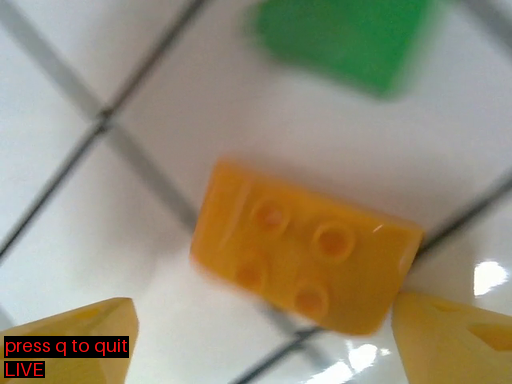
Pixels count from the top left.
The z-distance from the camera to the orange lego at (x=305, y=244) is 9 centimeters.
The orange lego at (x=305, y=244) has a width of 3 centimeters.
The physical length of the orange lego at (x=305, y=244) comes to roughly 6 centimeters.
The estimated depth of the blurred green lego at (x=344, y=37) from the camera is 8 centimeters.
